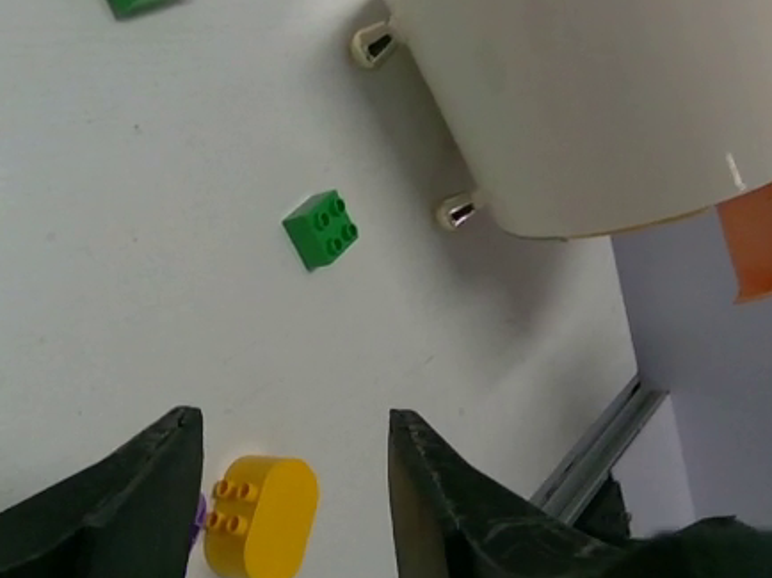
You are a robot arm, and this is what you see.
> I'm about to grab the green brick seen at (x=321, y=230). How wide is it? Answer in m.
0.035m.
